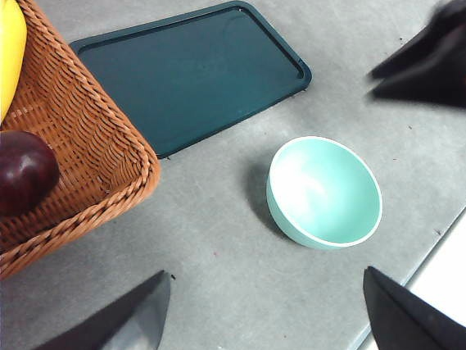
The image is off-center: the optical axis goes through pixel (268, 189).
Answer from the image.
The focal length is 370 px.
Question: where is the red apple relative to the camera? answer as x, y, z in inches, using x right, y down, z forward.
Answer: (-6.7, -0.5, 10.5)

